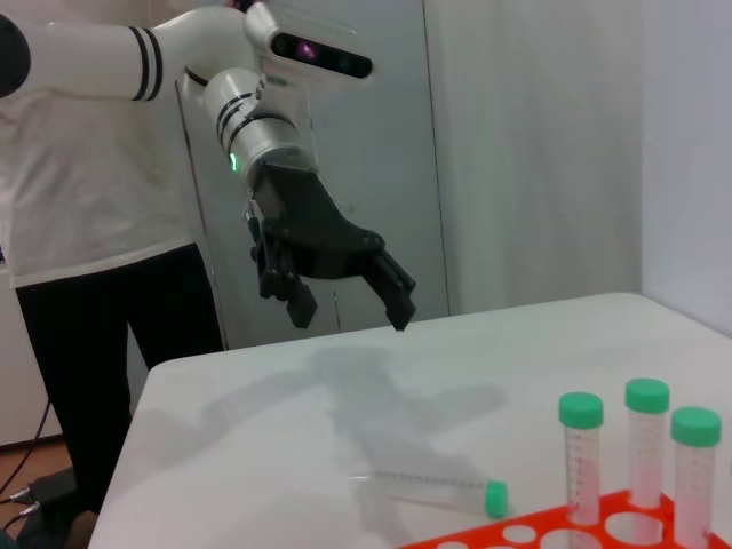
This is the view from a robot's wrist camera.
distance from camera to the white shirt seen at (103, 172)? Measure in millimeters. 1115 millimeters
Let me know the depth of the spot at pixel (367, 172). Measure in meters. 1.970 meters
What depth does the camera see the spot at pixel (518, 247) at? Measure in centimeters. 141.4 centimeters
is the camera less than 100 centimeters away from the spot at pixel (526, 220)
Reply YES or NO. NO
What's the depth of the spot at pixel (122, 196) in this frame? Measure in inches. 45.0 inches
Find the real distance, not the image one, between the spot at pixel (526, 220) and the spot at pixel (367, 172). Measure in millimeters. 721 millimeters
